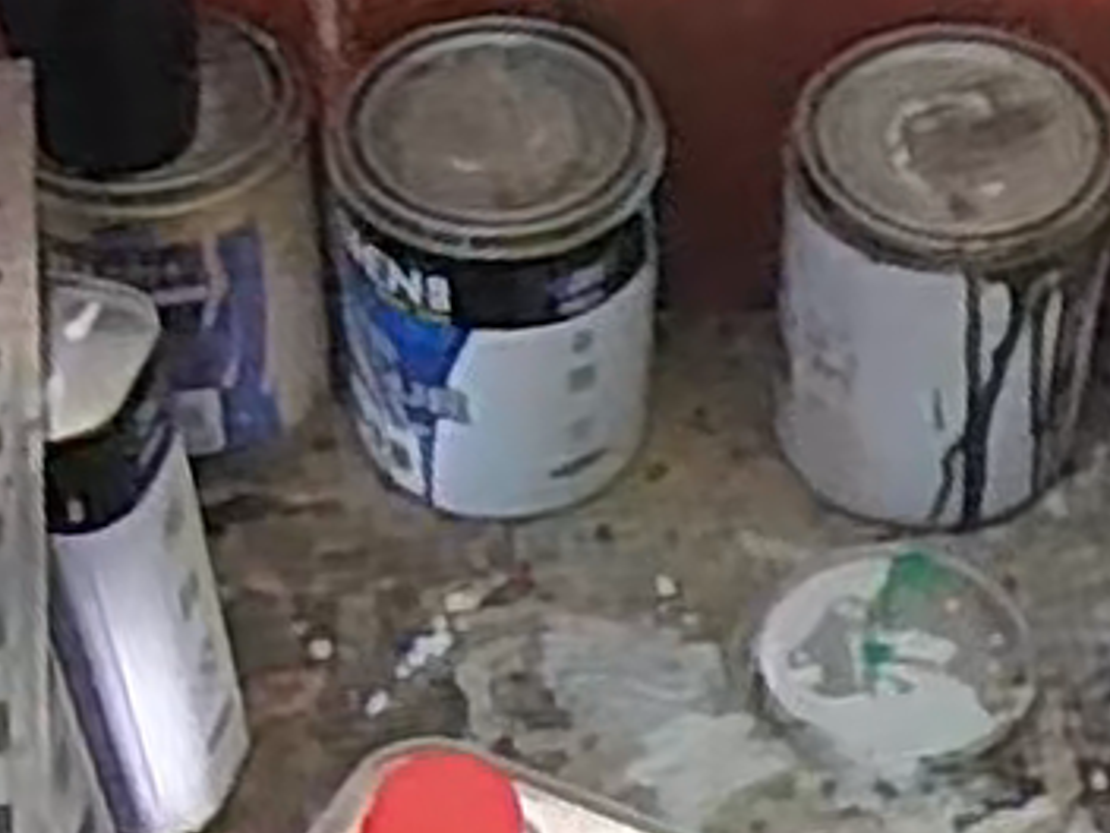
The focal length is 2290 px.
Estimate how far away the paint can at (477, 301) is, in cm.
77.8
